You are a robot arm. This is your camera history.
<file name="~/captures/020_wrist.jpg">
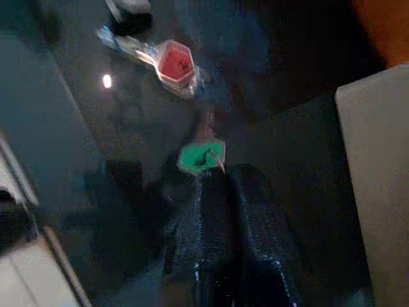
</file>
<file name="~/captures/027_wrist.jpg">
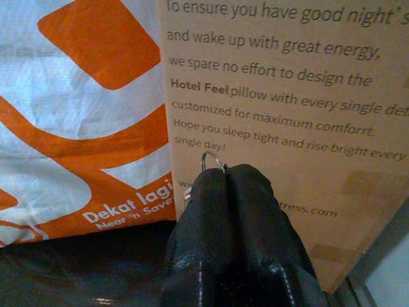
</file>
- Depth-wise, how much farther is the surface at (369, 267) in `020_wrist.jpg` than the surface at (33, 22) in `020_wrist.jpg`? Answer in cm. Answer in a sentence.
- It's 4.8 cm farther away.
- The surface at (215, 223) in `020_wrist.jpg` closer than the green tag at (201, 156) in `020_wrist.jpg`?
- Yes
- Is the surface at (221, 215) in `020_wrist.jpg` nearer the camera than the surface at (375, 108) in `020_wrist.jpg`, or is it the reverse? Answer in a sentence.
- The surface at (221, 215) in `020_wrist.jpg` is nearer.
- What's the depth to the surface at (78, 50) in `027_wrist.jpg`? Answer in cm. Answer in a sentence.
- The camera is 16.5 cm from the surface at (78, 50) in `027_wrist.jpg`.
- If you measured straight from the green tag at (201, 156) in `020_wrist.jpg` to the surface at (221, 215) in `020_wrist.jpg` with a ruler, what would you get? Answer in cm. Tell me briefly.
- About 4.7 cm.
